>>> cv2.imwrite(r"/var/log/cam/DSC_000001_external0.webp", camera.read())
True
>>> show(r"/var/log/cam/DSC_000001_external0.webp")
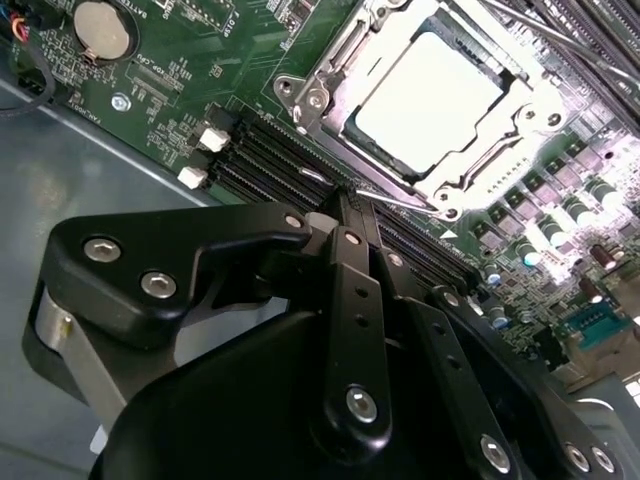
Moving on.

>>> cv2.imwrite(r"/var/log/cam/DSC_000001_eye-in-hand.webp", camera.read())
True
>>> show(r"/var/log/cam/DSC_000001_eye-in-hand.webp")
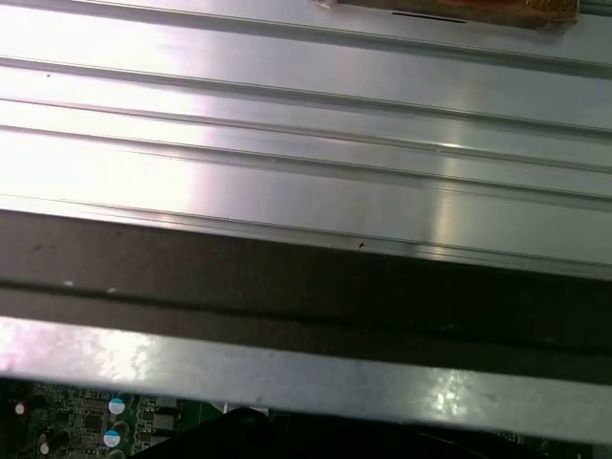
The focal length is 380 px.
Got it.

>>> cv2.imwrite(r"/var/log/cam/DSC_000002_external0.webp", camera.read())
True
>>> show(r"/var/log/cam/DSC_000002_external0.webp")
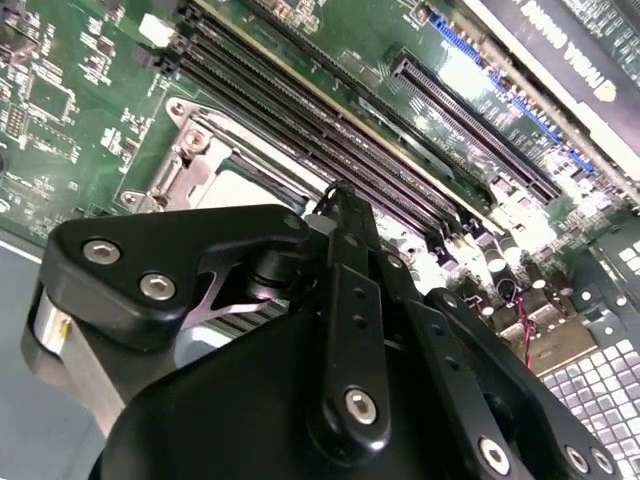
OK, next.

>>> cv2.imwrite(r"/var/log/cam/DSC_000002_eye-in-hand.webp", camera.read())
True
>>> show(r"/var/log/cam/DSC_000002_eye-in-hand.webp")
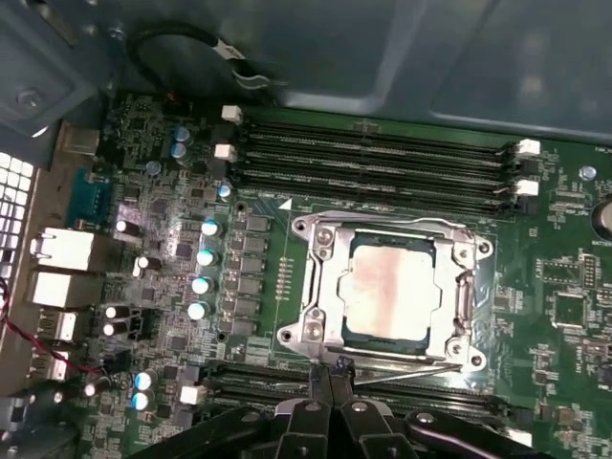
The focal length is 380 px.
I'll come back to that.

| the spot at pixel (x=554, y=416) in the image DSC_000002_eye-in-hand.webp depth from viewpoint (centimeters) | 18 |
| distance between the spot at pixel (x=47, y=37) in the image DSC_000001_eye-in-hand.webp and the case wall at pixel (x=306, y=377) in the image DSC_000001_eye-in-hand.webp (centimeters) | 26 |
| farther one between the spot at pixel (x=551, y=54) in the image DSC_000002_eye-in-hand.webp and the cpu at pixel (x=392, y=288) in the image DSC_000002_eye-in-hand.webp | cpu at pixel (x=392, y=288) in the image DSC_000002_eye-in-hand.webp |
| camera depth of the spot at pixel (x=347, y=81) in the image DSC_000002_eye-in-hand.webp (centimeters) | 18 |
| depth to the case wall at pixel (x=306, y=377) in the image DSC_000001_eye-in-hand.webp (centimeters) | 4 |
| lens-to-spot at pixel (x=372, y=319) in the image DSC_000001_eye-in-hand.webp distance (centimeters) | 4 |
